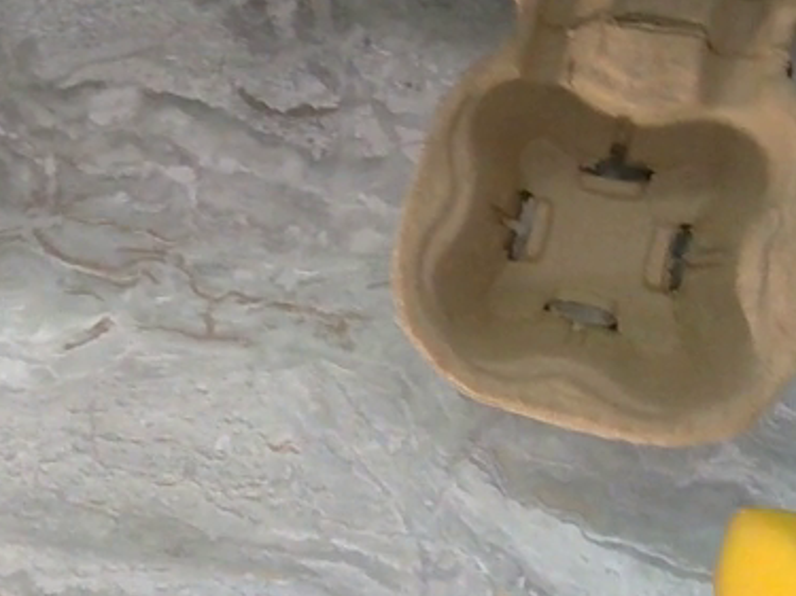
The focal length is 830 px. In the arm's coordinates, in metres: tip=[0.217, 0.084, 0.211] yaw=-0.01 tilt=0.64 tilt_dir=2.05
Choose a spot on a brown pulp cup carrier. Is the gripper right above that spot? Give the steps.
Brown pulp cup carrier: pixel (627, 194)
Spot straight below the gripper: (502, 409)
Gap right in the picture ~ 0.042 m
Gap up in the picture ~ 0.066 m
Picture right, in the arm's axes = (cos(yaw), sin(yaw)) = (cos(-0.01), sin(-0.01)) = (1.000, -0.010)
Picture up, in the arm's axes = (-sin(yaw), cos(yaw)) = (0.010, 1.000)
Move = gap right * picture right + gap up * picture up = 0.042 * (1.000, -0.010) + 0.066 * (0.010, 1.000) = (0.043, 0.066) m
Target = tip + move = (0.217, 0.084) + (0.043, 0.066) = (0.260, 0.150) m
Length of the move = sqrt(0.043**2 + 0.066**2) = 0.079 m
Lined up (within 0.02 m)? 0.079 >= 0.02, so no
